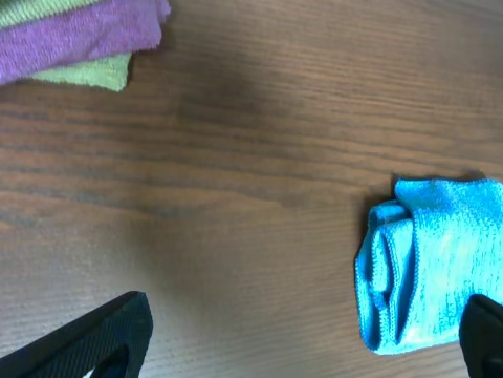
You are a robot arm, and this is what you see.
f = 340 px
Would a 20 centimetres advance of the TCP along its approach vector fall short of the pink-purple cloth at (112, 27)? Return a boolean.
false
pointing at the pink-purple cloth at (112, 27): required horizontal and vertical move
left 9.4 centimetres, up 7.1 centimetres
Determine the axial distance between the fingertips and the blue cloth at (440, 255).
about 14.1 centimetres
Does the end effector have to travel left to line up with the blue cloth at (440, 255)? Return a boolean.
false
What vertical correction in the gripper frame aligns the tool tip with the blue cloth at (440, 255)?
down 8.8 centimetres
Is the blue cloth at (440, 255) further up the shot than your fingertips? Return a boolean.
true
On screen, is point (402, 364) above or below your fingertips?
below
